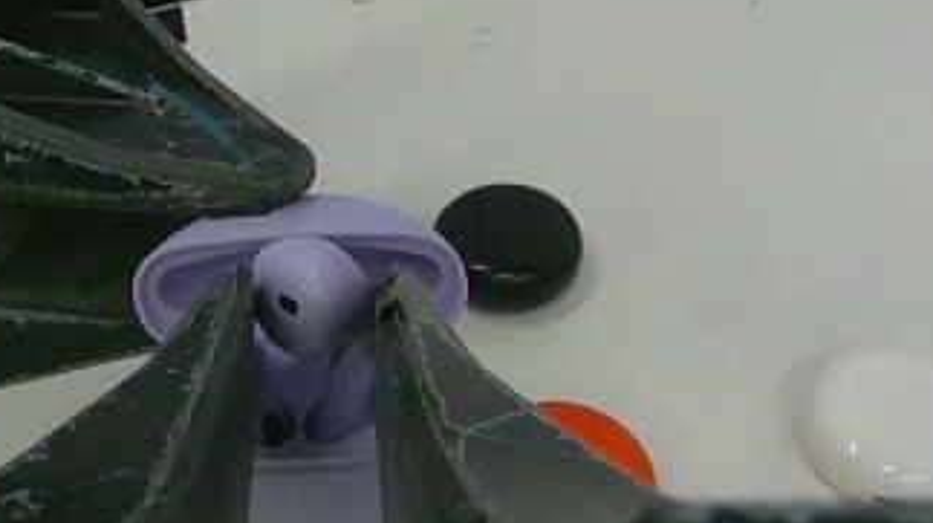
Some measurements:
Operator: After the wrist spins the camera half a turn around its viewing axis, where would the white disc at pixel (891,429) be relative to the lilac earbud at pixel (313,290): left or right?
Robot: Left
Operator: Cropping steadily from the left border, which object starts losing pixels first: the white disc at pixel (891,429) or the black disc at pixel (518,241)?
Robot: The black disc
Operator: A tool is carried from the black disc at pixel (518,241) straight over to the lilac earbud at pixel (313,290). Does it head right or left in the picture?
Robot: Left
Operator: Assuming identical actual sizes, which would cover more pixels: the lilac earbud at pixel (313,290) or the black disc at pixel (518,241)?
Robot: The lilac earbud
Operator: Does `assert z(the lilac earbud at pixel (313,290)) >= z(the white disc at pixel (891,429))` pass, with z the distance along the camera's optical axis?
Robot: No
